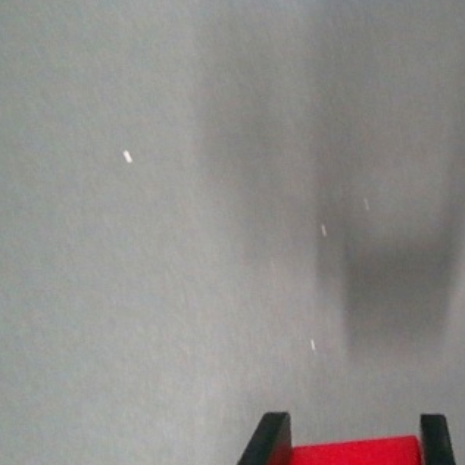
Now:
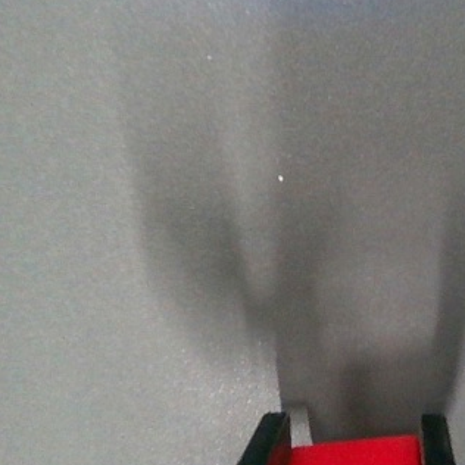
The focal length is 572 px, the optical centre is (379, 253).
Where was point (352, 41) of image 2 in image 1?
[369, 265]
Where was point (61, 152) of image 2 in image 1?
[162, 325]
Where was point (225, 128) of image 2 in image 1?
[278, 315]
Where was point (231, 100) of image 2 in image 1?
[284, 298]
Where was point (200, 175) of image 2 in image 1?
[257, 344]
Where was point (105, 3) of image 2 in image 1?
[206, 234]
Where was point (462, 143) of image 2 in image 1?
[436, 331]
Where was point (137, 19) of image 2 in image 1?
[226, 245]
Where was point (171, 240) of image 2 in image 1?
[231, 385]
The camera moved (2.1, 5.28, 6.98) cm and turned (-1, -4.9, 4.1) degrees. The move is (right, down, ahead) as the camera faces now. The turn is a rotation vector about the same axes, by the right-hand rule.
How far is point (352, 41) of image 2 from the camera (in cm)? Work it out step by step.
Match in image 1: (369, 265)
Lens distortion: small
Corrected for the turn = (369, 265) rotated by (1, 4.9, -4.1) degrees = (418, 254)
Parallax in y = 254 - 41 = 213 px
Pixels from centre = 254 - 253 = 1 px
Depth = (focal length * move down - pixels from centre * move ahead) / parallax = (572 * 5.28 - 1 * 6.98) / 213 = (3020.16 - 6.98) / 213 = 3013.18 / 213 = 14.1 cm
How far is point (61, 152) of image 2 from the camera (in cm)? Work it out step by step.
Match in image 1: (162, 325)
Lens distortion: small
Corrected for the turn = (162, 325) rotated by (1, 4.9, -4.1) degrees = (222, 326)
Parallax in y = 326 - 152 = 174 px
Pixels from centre = 326 - 253 = 73 px
Depth = (focal length * move down - pixels from centre * move ahead) / parallax = (572 * 5.28 - 73 * 6.98) / 174 = (3020.16 - 509.54) / 174 = 2510.62 / 174 = 14.4 cm
